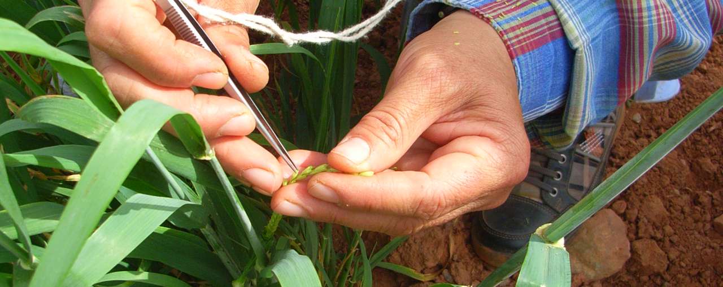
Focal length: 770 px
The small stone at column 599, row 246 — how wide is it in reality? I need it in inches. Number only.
2.3
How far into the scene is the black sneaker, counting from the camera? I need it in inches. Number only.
31.8
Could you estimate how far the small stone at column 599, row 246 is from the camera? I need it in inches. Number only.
30.7
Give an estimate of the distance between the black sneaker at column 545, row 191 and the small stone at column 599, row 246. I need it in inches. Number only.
3.0
